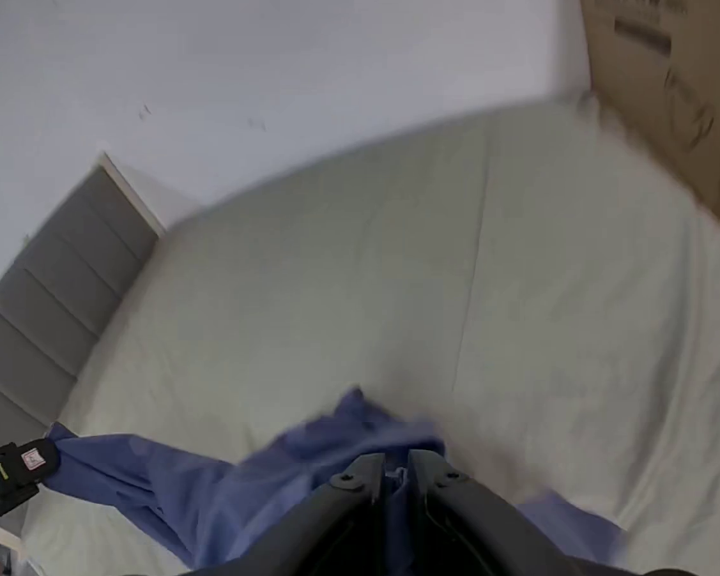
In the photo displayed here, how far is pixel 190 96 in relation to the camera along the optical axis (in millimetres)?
905

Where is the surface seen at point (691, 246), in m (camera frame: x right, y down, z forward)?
(0.434, -0.061, 0.342)

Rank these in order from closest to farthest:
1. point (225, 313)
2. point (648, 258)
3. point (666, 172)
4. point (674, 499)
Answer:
point (674, 499)
point (648, 258)
point (666, 172)
point (225, 313)

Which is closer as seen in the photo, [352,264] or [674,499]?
[674,499]

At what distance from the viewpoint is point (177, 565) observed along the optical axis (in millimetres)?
341

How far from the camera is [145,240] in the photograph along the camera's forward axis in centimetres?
118.6

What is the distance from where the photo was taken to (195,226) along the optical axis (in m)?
1.103

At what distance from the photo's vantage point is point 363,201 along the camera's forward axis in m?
0.726

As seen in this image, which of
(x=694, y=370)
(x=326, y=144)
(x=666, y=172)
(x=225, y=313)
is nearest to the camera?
(x=694, y=370)

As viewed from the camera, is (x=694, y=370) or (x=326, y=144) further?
(x=326, y=144)

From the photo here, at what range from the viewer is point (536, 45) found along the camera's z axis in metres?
0.692

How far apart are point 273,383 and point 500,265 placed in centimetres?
35.2

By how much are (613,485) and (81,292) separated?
1.275 meters

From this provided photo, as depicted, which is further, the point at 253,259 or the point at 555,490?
the point at 253,259

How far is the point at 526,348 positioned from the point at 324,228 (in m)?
0.465

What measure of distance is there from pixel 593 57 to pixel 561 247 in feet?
2.014

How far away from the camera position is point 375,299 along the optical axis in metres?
0.517

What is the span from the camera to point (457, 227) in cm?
55.2

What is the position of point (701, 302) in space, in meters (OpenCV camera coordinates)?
(0.390, 0.013, 0.292)

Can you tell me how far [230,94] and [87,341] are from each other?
0.823 meters

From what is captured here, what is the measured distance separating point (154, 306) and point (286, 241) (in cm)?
40.4

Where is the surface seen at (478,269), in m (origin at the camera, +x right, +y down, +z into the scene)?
(0.160, -0.025, 0.475)

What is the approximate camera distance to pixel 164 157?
106.0cm
